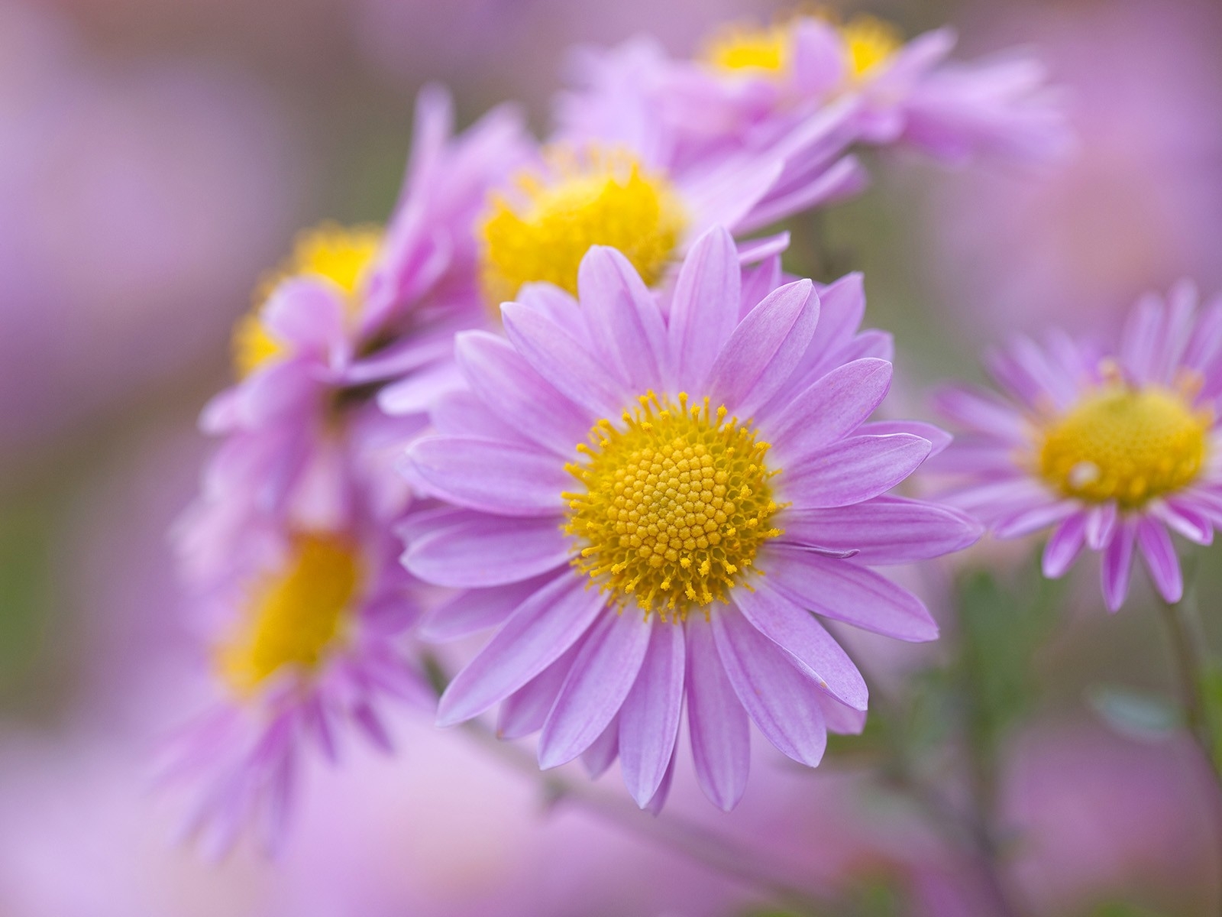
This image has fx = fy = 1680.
Give me the range from the camera to the pink petal at x=883, y=529.
Options: 10 inches | 6 inches
6 inches
Find the depth of the green leaf at x=1136, y=712.
Options: 7 inches | 5 inches
7 inches
